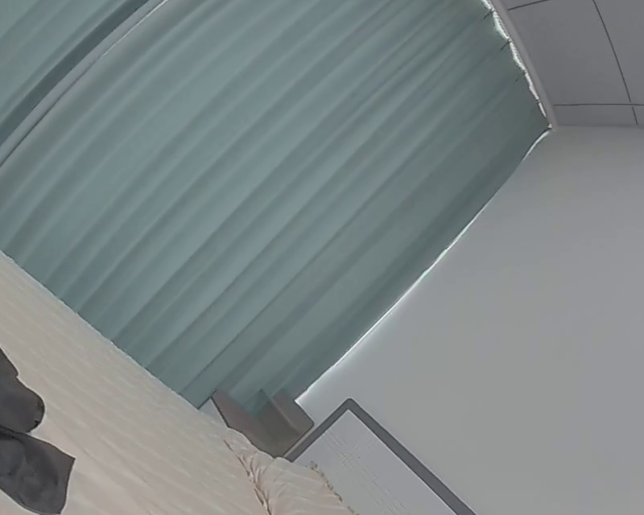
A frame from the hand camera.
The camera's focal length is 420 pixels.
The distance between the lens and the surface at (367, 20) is 1.9 meters.
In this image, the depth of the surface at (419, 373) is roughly 1.7 meters.
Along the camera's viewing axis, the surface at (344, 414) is 1.7 meters out.
